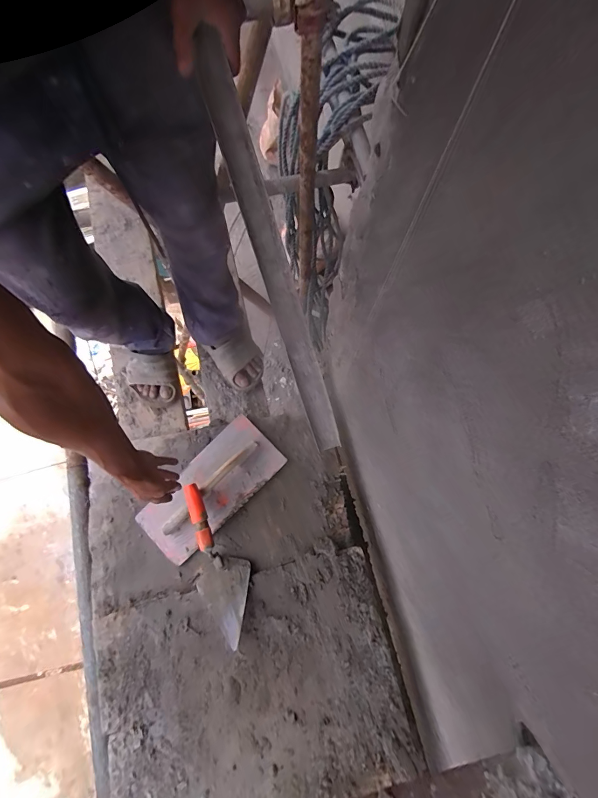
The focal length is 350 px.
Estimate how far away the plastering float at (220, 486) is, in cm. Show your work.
Endpoints: (155, 545), (266, 437)
Physical size ≈ 34.8 cm
Size in pixels = √((266 − 155)² + (545 − 437)²) = 155 px
Distance from the camera = focal length × physical size / size in pixels = 350 × 34.8 / 155 = 78.6 cm
